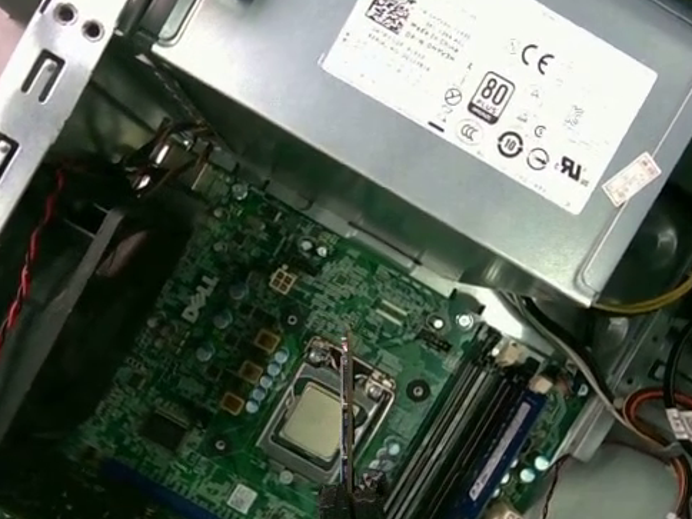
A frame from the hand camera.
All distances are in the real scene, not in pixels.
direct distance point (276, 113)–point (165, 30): 0.04 meters
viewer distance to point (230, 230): 0.29 meters
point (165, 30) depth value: 0.14 meters
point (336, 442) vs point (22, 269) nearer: point (22, 269)
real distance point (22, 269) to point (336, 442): 0.19 meters
